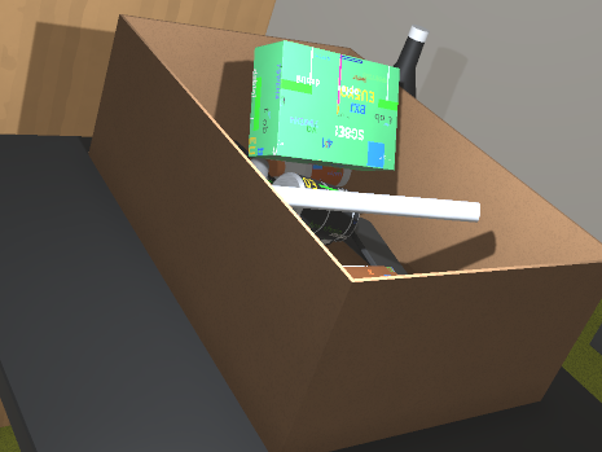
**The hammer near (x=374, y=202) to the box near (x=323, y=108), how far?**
approx. 141 millimeters

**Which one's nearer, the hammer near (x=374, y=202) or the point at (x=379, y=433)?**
the point at (x=379, y=433)

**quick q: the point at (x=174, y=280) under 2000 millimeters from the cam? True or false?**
true

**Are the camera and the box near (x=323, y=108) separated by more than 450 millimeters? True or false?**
true

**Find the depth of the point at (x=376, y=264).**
approx. 1049 millimeters

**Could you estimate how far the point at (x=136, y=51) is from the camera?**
approx. 1028 millimeters

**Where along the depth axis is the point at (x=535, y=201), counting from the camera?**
approx. 993 millimeters

